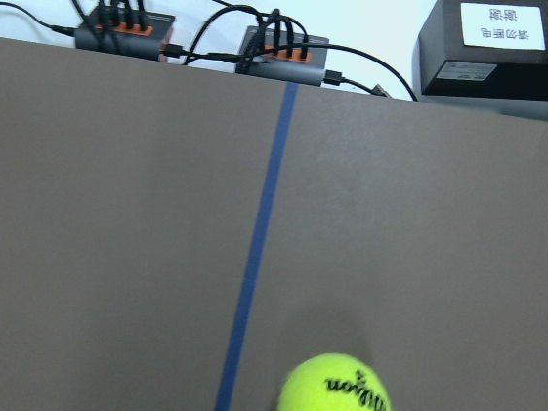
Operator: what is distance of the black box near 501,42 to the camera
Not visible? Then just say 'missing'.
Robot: about 44.0 centimeters
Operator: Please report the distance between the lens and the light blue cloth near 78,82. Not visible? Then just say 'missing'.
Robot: missing
